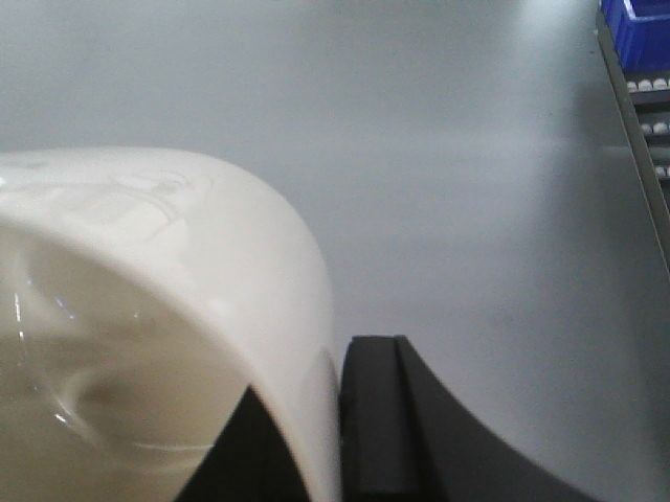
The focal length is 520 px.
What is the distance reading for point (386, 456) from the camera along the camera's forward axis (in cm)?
8.1

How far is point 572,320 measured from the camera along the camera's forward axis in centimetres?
104.5

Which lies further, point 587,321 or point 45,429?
point 587,321

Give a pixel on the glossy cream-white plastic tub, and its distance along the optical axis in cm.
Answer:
(156,302), 15.1 cm

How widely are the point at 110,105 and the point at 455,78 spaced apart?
0.84 meters

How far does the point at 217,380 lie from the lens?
6.02 inches

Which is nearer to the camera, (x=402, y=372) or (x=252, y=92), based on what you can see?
(x=402, y=372)

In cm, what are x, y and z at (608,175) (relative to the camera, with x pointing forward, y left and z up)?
(109.2, -57.7, 12.5)

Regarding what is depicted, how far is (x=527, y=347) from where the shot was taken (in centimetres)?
101.7

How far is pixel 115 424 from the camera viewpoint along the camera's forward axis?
15.6cm

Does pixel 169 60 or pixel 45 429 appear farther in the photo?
pixel 169 60

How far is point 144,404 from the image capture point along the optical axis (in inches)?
6.13

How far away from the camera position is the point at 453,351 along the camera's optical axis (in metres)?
1.26

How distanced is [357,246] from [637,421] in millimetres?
722

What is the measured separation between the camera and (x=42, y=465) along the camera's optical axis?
0.490 ft

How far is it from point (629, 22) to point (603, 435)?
1.02 meters

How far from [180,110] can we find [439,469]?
1405 mm

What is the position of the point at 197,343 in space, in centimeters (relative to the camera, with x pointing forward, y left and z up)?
(15.3, 4.0, -3.2)
